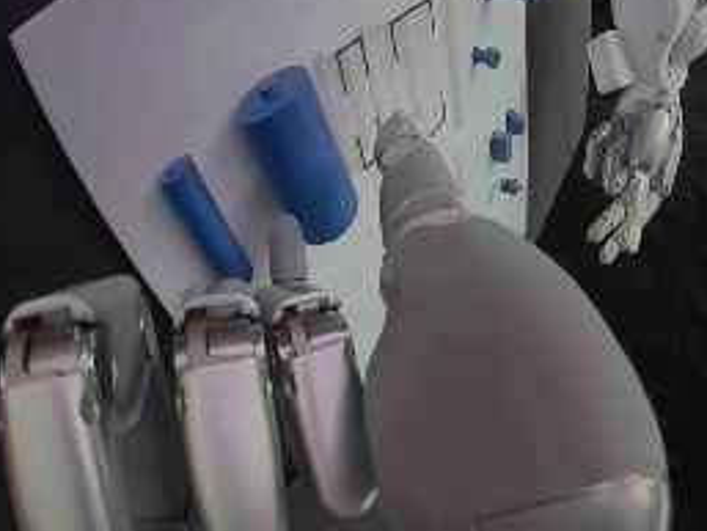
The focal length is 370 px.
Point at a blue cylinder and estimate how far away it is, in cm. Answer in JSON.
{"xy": [281, 119], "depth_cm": 12.9}
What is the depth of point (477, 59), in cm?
27.1
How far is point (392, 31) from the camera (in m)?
0.196
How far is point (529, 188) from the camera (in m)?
0.488
